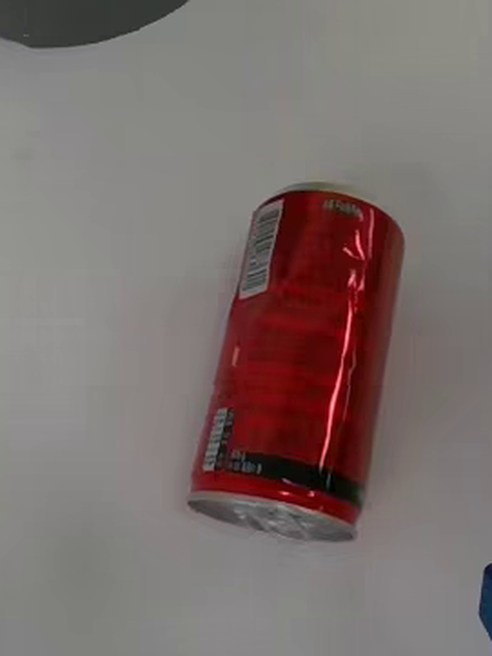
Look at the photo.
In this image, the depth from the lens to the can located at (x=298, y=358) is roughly 206 mm.
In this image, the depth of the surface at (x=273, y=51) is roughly 322 mm.
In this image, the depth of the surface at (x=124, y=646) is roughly 223 mm.
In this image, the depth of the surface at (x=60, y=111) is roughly 325 mm.
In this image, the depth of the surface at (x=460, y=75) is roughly 303 mm.
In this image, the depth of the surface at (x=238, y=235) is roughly 284 mm.
